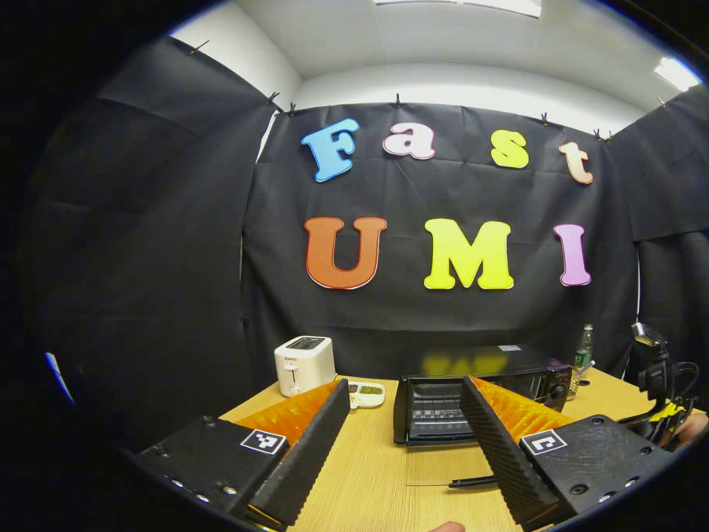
Depth-wise, point <293, 154> or point <531, 227>: which comes first? Answer: Point <531, 227>.
Depth-wise, point <454, 236> or point <251, 401>: which comes first? Answer: Point <251, 401>.
Depth-wise, point <237, 324> or point <367, 410>: which comes first? Answer: Point <367, 410>.
Find out if point <437, 250> is farther than 20 in from the camera Answer: Yes.
Tell me how far it is between point <237, 324> and point <454, 236>. Answer in inches. Answer: Approximately 35.8 in.
How distant is point <531, 227> from point <251, 401>, in inches? Answer: Approximately 44.1 in.
